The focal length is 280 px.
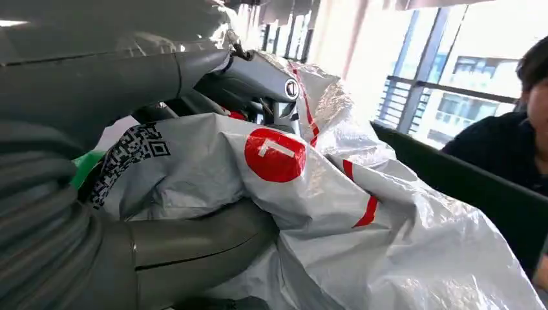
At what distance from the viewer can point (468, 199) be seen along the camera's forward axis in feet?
1.149
